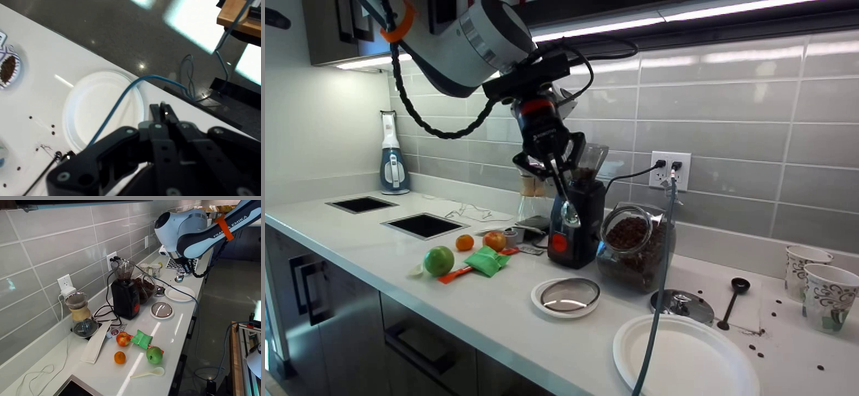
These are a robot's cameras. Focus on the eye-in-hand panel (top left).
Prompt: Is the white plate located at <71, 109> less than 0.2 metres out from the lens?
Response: no

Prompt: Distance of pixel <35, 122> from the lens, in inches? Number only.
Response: 22.4

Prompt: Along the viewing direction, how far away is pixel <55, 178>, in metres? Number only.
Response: 0.083

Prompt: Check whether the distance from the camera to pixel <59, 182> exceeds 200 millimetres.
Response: no

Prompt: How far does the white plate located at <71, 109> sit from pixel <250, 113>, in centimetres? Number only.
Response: 109.7

